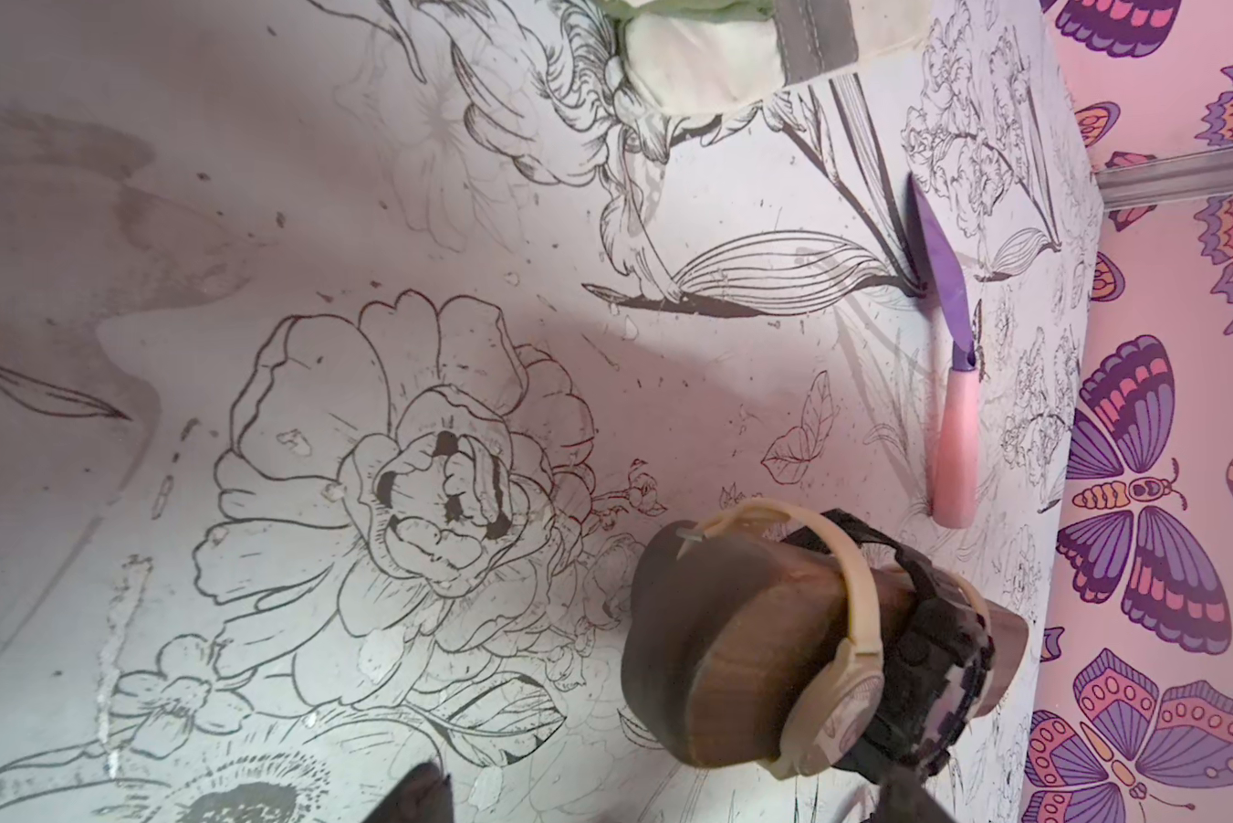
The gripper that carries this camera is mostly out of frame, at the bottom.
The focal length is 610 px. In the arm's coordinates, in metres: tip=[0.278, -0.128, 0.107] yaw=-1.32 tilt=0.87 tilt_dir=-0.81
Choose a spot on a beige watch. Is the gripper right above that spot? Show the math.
Beige watch: at (838, 674)
Going straight down, the gripper lands at: (396, 632)
Offset right in the image ≈ 0.064 m
Offset up in the image ≈ -0.003 m
Image right, in the arm's axes = (cos(yaw), sin(yaw)) = (cos(-1.32), sin(-1.32)) = (0.248, -0.969)
Image up, in the arm's axes = (-sin(yaw), cos(yaw)) = (0.969, 0.248)
Move = offset right × image right + offset up × image up = 0.064 × (0.248, -0.969) + (-0.003) × (0.969, 0.248) = (0.013, -0.063) m
New position = tip + move = (0.278, -0.128) + (0.013, -0.063) = (0.291, -0.191) m
Length of the move = √(0.013² + (-0.063)²) = 0.064 m
Lined up (within 0.02 m)? 0.064 ≥ 0.02, so no
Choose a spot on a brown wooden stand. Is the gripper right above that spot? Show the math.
Brown wooden stand: at (729, 666)
Going straight down, the gripper lands at: (396, 632)
Offset right in the image ≈ 0.034 m
Offset up in the image ≈ 0.006 m (measured parallel to the ground, though from here the point appears below the landing spot)
Image right, in the arm's axes = (cos(yaw), sin(yaw)) = (cos(-1.32), sin(-1.32)) = (0.248, -0.969)
Image up, in the arm's axes = (-sin(yaw), cos(yaw)) = (0.969, 0.248)
Move = offset right × image right + offset up × image up = 0.034 × (0.248, -0.969) + 0.006 × (0.969, 0.248) = (0.014, -0.031) m
New position = tip + move = (0.278, -0.128) + (0.014, -0.031) = (0.292, -0.159) m
Length of the move = √(0.014² + (-0.031)²) = 0.034 m
Lined up (within 0.02 m)? 0.034 ≥ 0.02, so no
